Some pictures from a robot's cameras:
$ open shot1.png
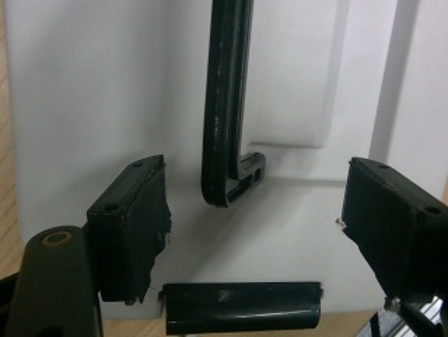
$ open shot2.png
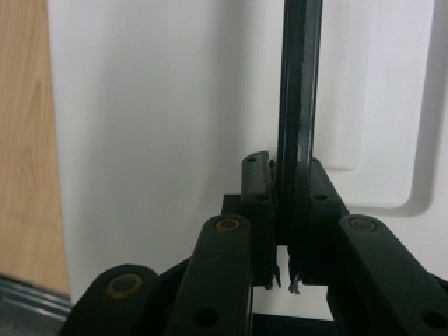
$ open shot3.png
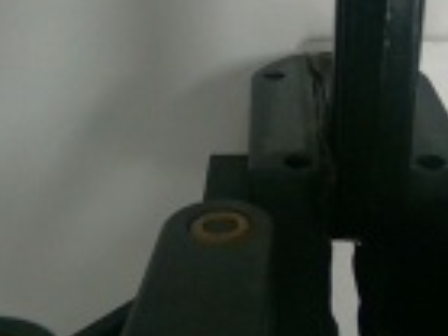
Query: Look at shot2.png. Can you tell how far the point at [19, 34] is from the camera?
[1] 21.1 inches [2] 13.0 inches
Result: 2
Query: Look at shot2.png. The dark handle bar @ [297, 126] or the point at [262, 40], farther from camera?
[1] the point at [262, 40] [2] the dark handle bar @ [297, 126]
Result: 1
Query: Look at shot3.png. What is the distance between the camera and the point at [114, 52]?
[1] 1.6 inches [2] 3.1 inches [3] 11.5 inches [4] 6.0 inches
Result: 4
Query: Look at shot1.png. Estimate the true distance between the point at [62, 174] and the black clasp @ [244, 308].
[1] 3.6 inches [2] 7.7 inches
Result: 1
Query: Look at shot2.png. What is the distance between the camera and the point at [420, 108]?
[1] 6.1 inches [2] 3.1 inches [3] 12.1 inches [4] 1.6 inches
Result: 1
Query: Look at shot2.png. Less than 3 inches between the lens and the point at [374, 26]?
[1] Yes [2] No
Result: 2
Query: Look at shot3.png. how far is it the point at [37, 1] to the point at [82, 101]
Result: 1.0 inches
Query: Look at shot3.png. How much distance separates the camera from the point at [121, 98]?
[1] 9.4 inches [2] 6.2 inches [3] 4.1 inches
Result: 2
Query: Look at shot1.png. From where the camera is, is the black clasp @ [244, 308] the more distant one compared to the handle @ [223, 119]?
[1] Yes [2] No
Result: 1
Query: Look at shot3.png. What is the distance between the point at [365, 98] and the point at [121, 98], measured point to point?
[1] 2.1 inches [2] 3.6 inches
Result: 2
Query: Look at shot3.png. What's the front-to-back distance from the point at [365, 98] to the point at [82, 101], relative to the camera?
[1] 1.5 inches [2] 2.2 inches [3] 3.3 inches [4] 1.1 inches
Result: 3
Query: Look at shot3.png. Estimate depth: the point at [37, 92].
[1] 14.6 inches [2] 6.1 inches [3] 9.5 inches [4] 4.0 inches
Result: 2
